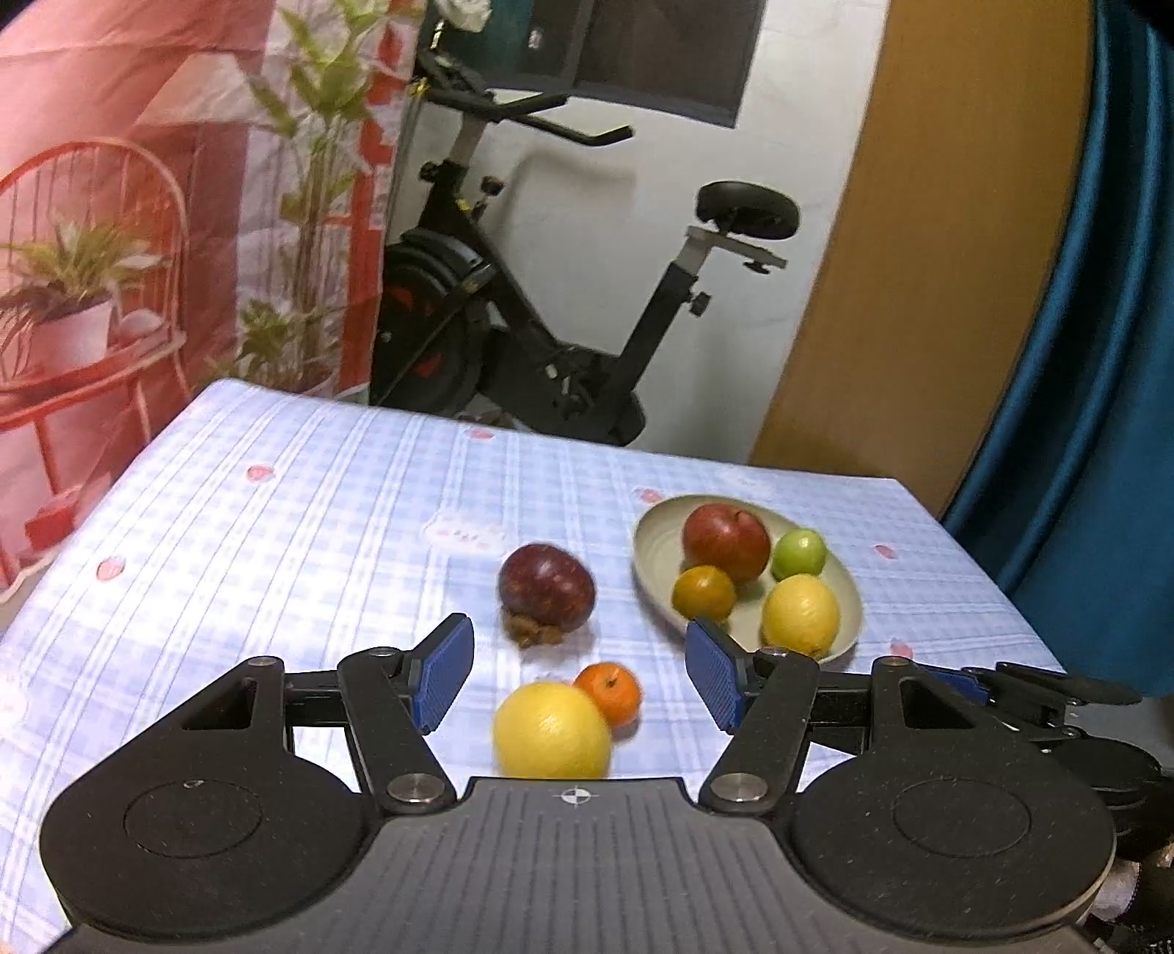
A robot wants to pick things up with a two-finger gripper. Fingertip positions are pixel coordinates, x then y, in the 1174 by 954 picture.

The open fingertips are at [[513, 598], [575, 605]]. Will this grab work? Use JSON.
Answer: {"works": false, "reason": "too_narrow"}

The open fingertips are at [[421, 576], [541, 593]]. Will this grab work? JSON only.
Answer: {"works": false, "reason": "finger_hits_object"}

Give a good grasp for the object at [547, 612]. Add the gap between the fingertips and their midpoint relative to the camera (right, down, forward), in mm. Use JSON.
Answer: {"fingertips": [[484, 593], [603, 608]], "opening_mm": 74, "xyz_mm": [-19, 64, 328]}

